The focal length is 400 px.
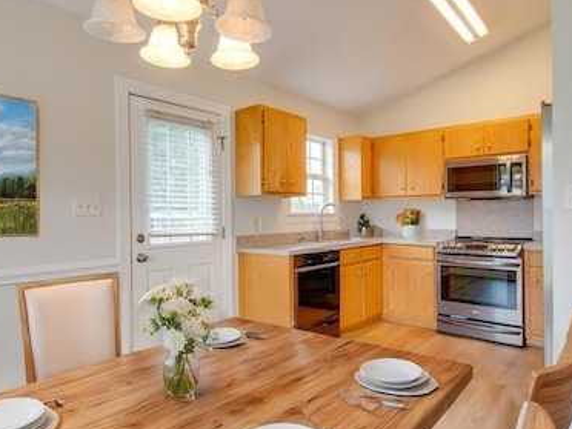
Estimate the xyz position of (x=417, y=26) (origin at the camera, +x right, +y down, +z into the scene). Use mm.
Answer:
(1121, -1592, 3392)

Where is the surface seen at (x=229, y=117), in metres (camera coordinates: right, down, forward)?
(-0.50, -0.86, 3.61)

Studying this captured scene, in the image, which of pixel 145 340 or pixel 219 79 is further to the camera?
pixel 219 79

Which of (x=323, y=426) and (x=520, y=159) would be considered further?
(x=520, y=159)

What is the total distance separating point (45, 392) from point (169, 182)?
2.10 m

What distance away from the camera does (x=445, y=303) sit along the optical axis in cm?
401

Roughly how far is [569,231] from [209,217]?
257 cm

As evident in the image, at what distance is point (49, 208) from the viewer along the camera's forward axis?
249 cm

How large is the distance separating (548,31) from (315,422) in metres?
4.46

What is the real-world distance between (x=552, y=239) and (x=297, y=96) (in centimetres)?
295

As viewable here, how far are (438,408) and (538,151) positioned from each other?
3.50 m

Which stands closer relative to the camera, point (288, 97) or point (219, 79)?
point (219, 79)

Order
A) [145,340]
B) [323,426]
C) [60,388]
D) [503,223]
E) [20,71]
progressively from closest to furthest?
[323,426] < [60,388] < [20,71] < [145,340] < [503,223]

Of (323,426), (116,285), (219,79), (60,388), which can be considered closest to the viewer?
(323,426)

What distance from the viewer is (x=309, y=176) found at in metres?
4.71

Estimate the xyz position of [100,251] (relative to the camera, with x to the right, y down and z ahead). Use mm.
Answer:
(-1238, 249, 2733)

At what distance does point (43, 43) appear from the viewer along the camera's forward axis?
97.5 inches

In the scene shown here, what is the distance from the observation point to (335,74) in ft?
13.2

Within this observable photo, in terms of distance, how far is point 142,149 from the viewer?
2967 millimetres

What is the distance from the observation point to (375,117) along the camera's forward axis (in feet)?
16.8

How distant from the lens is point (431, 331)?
416 cm

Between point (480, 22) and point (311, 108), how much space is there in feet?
6.05

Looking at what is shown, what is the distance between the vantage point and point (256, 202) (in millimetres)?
3908
